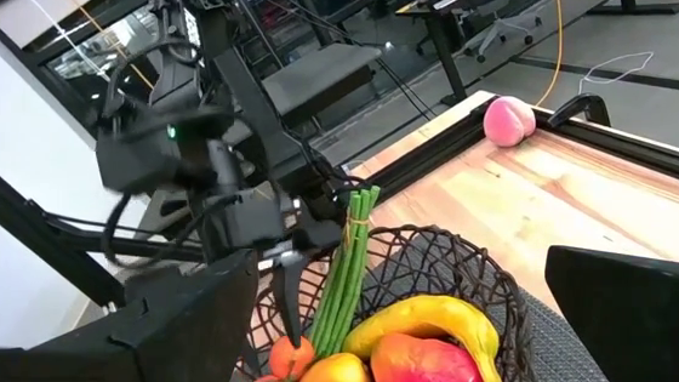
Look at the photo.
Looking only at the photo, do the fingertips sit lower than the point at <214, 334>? No
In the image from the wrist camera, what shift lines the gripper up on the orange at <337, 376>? 38 mm left / 226 mm down
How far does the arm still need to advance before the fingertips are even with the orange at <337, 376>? 180 mm
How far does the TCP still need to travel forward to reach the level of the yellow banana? 198 mm
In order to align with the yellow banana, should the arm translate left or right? Right
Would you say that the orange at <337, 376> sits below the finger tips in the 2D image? Yes
